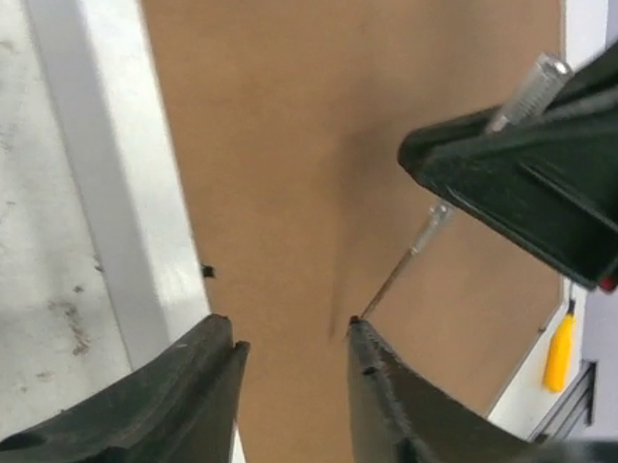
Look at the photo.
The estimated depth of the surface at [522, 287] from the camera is 0.484 m.
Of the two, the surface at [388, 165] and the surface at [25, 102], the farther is the surface at [388, 165].
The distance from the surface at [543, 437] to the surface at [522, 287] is 0.253 m.
